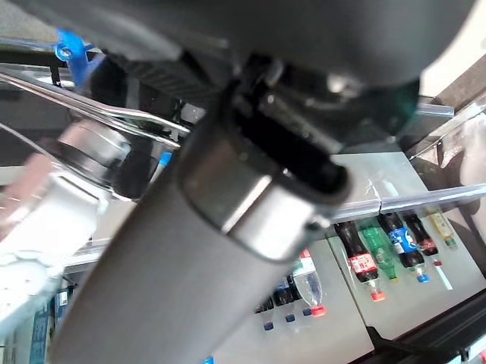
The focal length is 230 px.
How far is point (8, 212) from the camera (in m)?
0.14
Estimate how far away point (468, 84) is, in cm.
103.3
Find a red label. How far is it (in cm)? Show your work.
Pixel: (361, 263)
Endpoints: (352, 266), (372, 261)
Size in the image = sqrt((372 - 352)^2 + (266 - 261)^2) = 21 px
True size ≈ 5.4 cm
Distance = focal length * true size / size in the image = 230 * 5.4 / 21 = 59.1 cm
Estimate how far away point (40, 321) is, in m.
0.53
